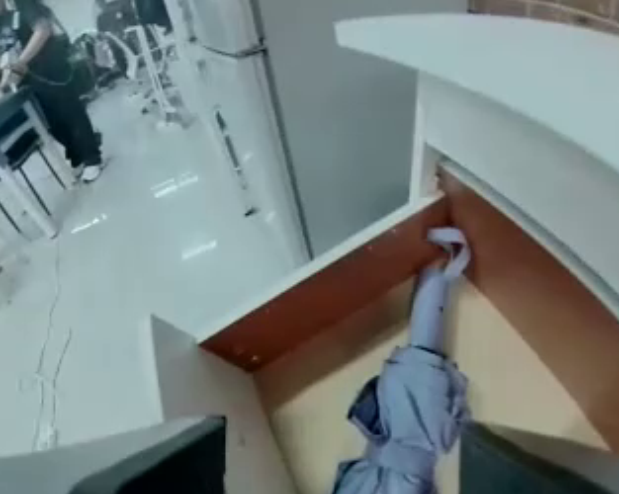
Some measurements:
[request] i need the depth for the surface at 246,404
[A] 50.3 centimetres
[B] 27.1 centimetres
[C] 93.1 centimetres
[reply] [B]
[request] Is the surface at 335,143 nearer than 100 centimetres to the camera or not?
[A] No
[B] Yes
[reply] [B]
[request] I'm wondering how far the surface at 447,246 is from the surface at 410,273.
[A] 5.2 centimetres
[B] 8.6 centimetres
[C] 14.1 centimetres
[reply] [A]
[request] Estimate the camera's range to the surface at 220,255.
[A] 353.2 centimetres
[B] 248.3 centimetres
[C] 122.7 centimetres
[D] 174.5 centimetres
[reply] [C]
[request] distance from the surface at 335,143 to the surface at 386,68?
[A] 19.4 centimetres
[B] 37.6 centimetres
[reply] [A]
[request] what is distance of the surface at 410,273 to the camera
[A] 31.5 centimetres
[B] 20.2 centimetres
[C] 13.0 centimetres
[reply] [A]
